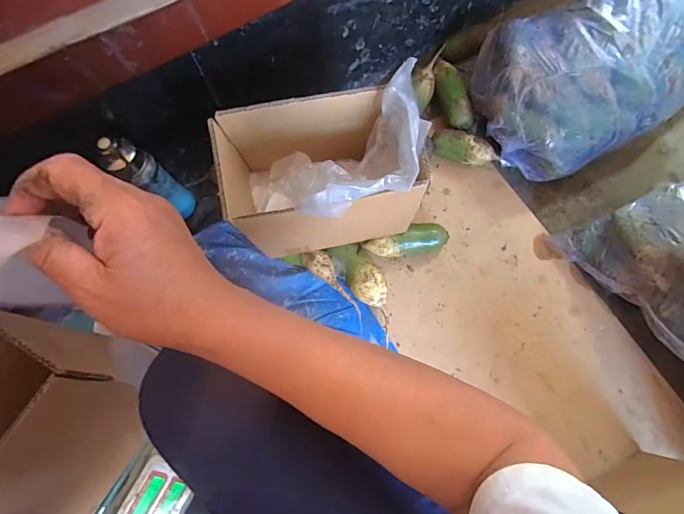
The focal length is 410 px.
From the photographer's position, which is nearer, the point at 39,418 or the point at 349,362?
the point at 349,362

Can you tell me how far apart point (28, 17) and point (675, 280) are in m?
0.911

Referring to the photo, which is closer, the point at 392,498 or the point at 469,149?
the point at 392,498

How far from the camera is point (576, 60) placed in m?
0.667

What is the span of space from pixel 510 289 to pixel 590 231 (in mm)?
177

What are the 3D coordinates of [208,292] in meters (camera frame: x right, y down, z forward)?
(-0.071, 0.019, 0.235)

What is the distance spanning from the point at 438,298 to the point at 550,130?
14.25 inches

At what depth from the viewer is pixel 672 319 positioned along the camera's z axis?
0.580 m

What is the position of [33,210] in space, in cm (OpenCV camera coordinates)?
(-15.6, -2.5, 22.6)

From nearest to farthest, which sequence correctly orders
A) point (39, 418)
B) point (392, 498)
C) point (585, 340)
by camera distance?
point (392, 498) < point (39, 418) < point (585, 340)

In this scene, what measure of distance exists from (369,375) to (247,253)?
0.585 metres

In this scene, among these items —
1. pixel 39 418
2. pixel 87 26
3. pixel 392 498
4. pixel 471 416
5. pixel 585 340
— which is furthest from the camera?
pixel 585 340

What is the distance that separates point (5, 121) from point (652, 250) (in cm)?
91.6

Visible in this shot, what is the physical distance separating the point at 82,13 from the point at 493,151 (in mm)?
669

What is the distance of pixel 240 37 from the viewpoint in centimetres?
63.0

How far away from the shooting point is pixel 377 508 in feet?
1.026

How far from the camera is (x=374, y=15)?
72.5cm

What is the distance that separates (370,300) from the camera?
732 millimetres

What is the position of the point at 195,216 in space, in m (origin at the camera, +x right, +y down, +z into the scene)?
(-0.282, -0.080, 0.837)

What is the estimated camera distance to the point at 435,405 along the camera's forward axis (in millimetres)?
250

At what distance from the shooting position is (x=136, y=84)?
26.83 inches

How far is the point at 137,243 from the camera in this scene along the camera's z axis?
0.714 ft

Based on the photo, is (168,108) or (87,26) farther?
(168,108)
